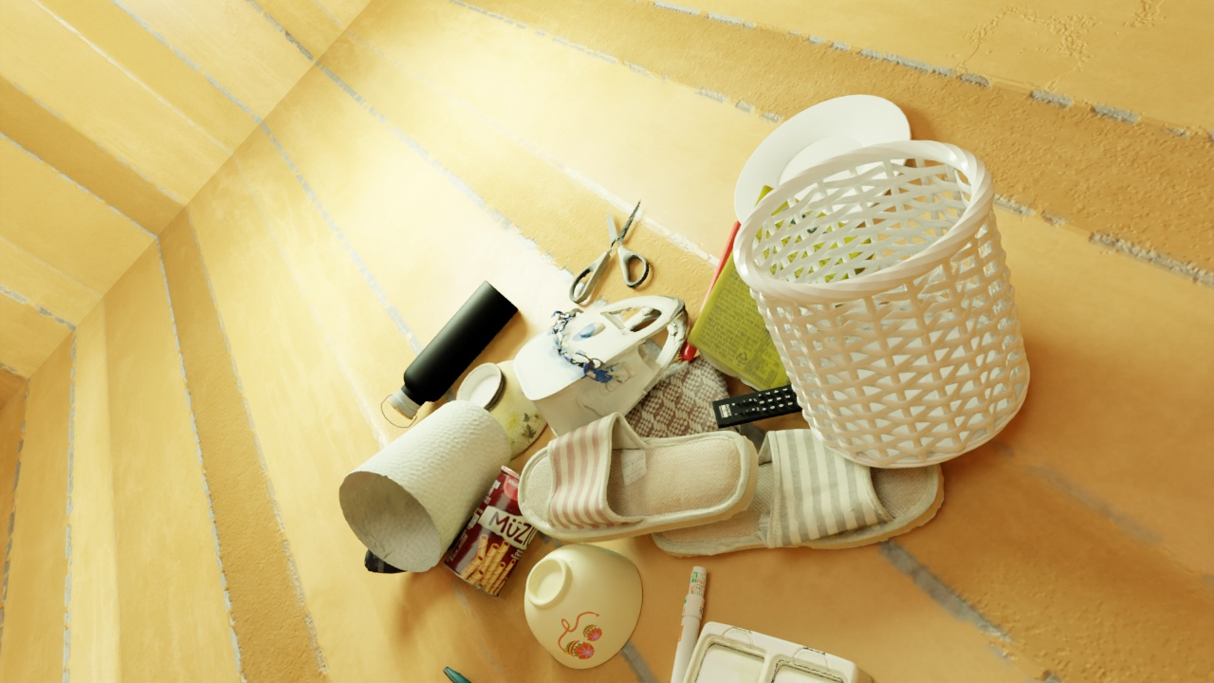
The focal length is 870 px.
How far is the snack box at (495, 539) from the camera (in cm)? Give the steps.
Opposite edges: (519, 475), (455, 575)
Actual span ≈ 12.6 cm
Span in pixels = √((519 − 455)² + (575 − 475)²) = 119 px
Distance from the camera = focal length × actual span / span in pixels = 870 × 12.6 / 119 = 92.1 cm
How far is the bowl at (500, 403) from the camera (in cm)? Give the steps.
Opposite edges: (473, 369), (538, 438)
Actual span ≈ 11.6 cm
Span in pixels = √((538 − 473)² + (438 − 369)²) = 95 px
Distance from the camera = focal length × actual span / span in pixels = 870 × 11.6 / 95 = 106.2 cm
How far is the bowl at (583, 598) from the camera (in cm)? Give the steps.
Opposite edges: (583, 544), (583, 669)
Actual span ≈ 11.9 cm
Span in pixels = 669 − 544 = 125 px
Distance from the camera = focal length × actual span / span in pixels = 870 × 11.9 / 125 = 82.8 cm
